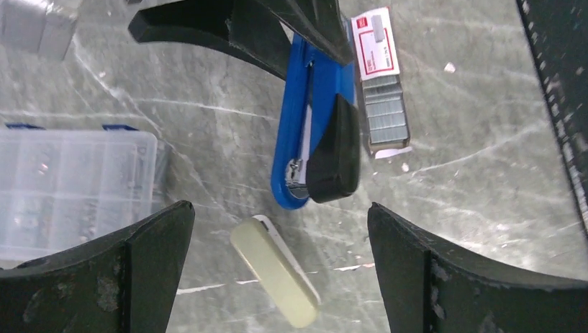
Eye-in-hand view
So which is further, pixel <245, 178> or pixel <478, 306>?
pixel <245, 178>
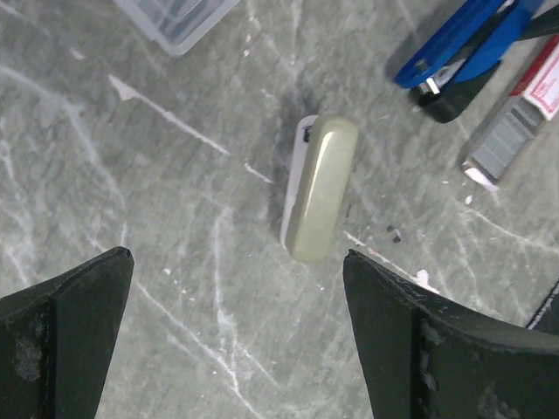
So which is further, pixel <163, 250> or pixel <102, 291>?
pixel <163, 250>
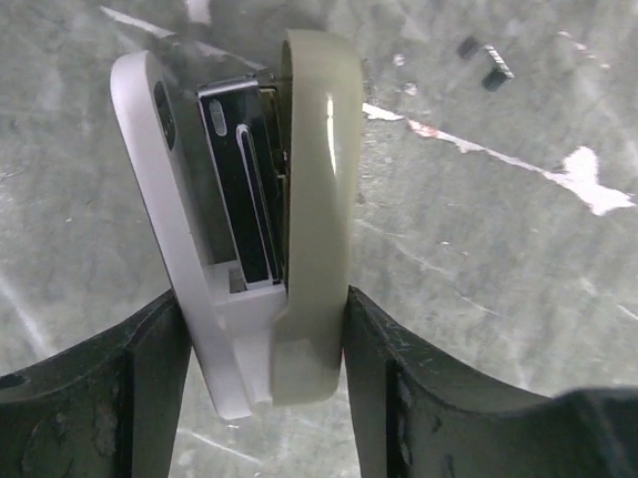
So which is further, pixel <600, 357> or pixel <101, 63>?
pixel <600, 357>
